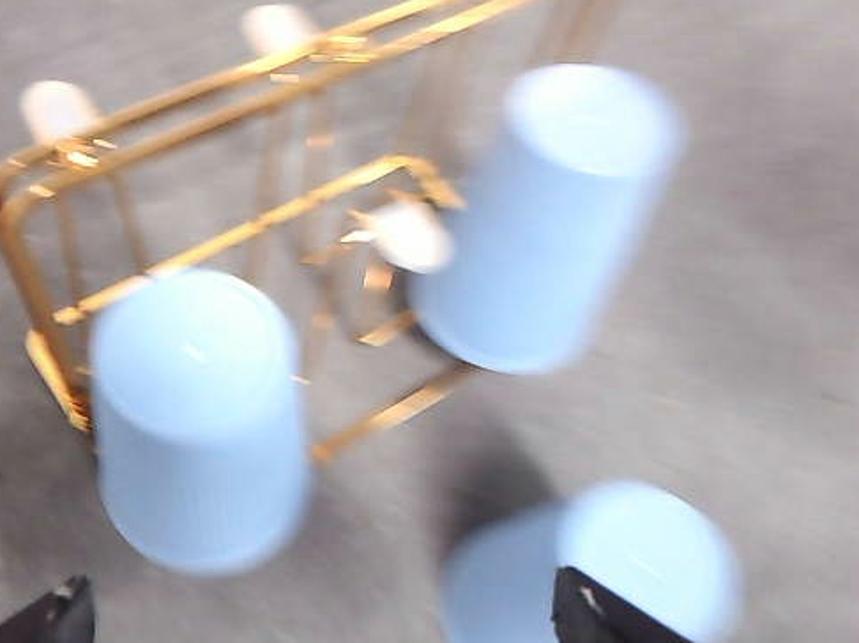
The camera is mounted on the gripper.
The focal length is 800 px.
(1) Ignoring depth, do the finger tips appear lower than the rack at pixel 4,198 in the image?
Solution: yes
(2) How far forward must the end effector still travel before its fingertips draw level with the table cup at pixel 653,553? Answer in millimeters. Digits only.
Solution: 110
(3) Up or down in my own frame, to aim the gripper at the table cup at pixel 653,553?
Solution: down
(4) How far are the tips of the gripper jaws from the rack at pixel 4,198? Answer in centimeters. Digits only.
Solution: 16.3
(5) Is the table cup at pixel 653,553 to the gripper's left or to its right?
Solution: right
